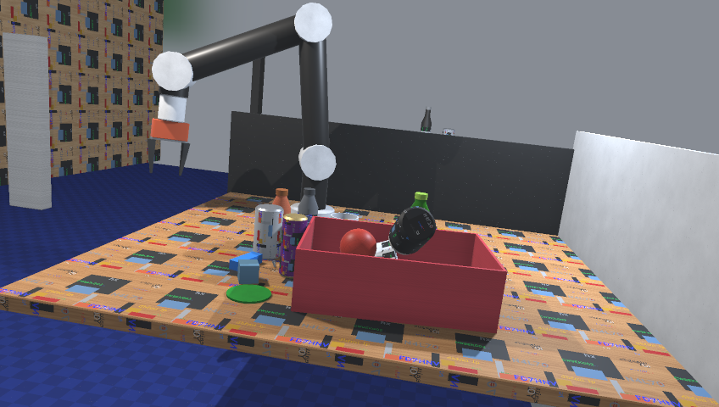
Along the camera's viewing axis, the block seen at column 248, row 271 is 102cm out.
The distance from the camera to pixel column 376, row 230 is 114cm.
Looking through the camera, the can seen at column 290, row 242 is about 106cm away.
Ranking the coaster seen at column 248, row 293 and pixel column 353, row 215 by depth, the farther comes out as pixel column 353, row 215.
